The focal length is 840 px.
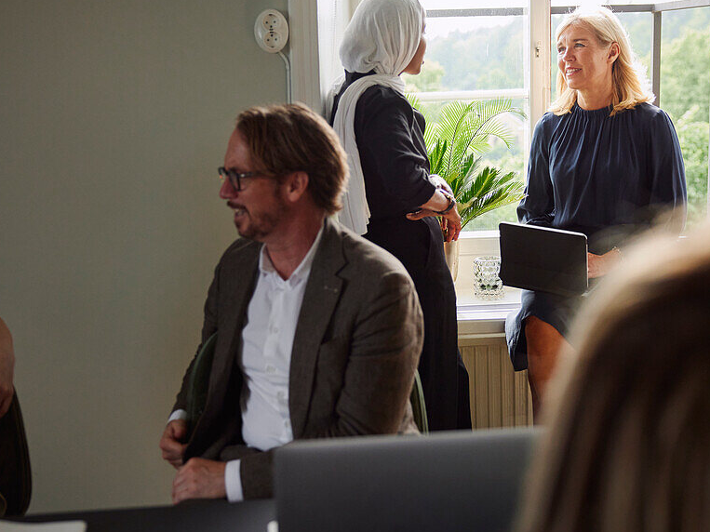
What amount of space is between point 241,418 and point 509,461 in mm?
955

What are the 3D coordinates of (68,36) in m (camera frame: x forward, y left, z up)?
(2.46, 0.84, 0.68)

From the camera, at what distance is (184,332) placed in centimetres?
260

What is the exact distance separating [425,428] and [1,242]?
4.90ft

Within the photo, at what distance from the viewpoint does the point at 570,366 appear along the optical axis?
388 millimetres

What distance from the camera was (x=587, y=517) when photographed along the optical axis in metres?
0.37

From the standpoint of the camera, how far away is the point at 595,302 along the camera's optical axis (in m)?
0.41

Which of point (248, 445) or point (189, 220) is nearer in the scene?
point (248, 445)

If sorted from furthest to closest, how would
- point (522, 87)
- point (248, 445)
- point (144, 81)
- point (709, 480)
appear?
point (522, 87)
point (144, 81)
point (248, 445)
point (709, 480)

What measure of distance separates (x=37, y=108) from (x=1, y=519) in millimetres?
1660

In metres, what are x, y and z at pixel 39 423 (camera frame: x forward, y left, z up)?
(2.59, 0.97, -0.49)

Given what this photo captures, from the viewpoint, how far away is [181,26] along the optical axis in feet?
8.13

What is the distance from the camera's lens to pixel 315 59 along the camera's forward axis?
2489 mm

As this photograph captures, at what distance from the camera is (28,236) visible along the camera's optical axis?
2525 mm

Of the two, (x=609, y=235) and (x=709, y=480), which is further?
(x=609, y=235)

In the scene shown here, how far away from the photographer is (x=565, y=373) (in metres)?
0.39

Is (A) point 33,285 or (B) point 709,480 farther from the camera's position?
(A) point 33,285

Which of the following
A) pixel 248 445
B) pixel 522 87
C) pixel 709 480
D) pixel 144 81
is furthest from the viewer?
pixel 522 87

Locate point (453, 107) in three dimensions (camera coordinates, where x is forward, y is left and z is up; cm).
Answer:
(327, -38, 62)

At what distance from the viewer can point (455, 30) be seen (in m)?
3.29

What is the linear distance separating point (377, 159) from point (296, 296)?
89 cm

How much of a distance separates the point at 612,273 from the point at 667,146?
97.3 inches

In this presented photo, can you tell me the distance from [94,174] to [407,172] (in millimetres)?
935
